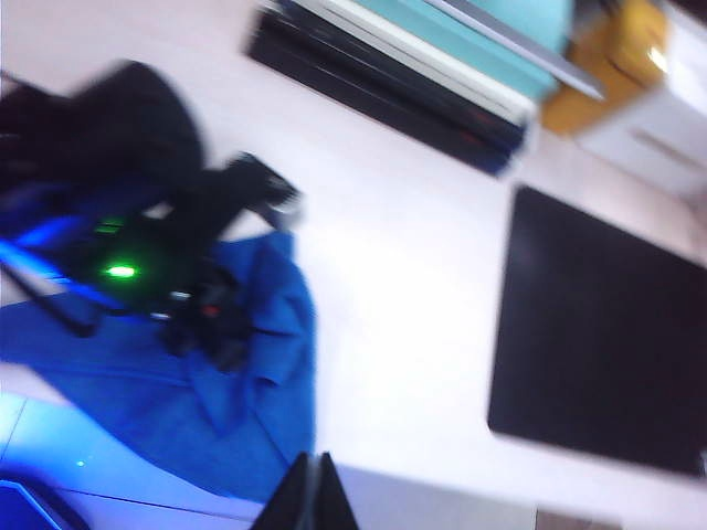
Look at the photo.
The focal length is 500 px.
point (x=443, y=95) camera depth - 482 millimetres
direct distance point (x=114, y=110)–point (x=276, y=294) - 207 millimetres
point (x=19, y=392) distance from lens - 326 millimetres
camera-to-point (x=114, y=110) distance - 195 millimetres
